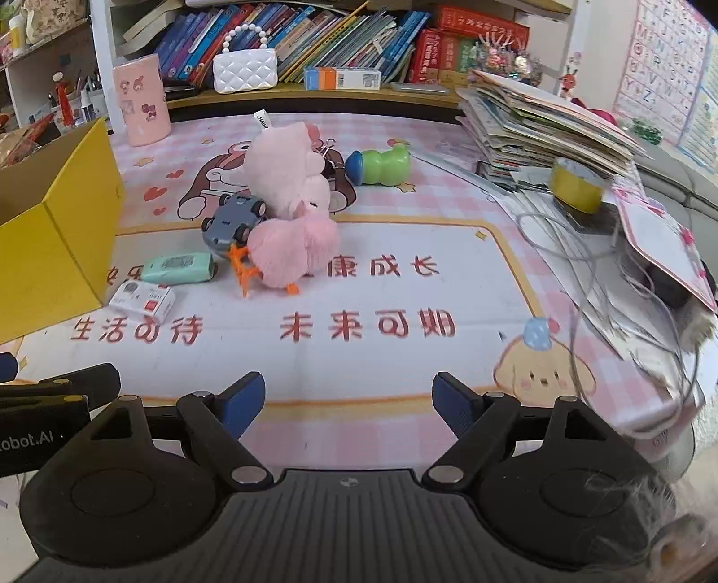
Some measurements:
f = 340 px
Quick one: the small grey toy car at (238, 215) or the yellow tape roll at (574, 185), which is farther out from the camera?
The yellow tape roll.

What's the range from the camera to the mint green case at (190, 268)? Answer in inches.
10.1 in.

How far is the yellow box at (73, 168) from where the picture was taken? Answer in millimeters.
204 mm.

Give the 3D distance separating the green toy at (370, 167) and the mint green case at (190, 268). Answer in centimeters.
22.3 cm.

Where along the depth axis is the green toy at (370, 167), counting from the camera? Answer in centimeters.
35.7 cm.

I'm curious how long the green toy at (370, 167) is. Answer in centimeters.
7.6 cm.

